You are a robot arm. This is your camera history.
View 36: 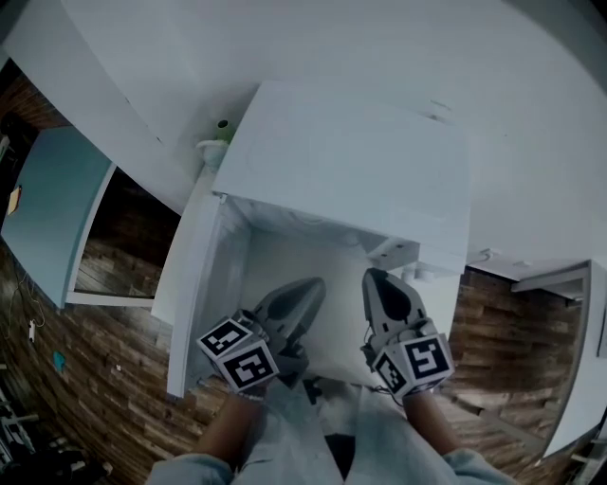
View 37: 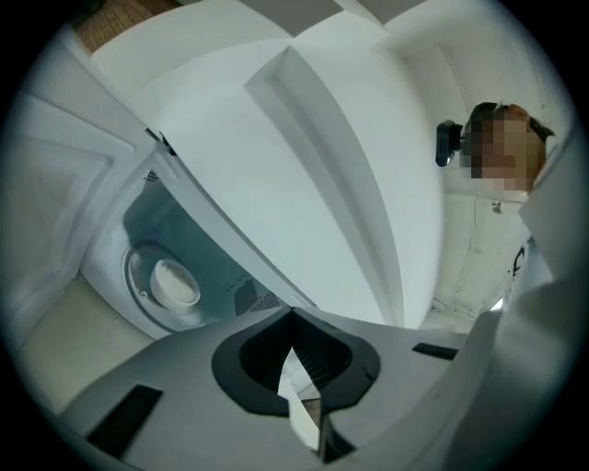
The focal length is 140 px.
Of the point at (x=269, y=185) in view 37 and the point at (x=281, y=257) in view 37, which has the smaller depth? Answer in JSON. {"value": "point at (x=269, y=185) in view 37"}
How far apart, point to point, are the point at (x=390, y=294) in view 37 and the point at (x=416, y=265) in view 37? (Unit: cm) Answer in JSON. {"value_cm": 34.7}
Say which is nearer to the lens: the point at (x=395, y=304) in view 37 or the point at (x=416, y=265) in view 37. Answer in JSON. {"value": "point at (x=416, y=265) in view 37"}
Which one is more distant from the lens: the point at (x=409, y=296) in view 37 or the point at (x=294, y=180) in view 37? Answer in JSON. {"value": "point at (x=409, y=296) in view 37"}
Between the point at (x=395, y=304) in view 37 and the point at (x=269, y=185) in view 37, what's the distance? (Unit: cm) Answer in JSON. {"value_cm": 148.5}
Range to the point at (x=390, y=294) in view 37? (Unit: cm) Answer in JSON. {"value_cm": 103.2}
